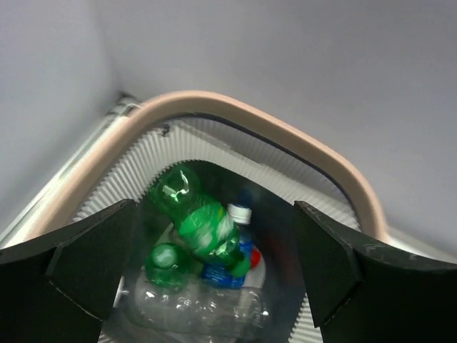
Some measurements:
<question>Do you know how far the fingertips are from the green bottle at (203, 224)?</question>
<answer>8.1 inches.</answer>
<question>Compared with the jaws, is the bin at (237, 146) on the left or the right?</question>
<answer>Right.</answer>
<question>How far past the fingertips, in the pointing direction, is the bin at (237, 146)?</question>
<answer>5.6 inches.</answer>
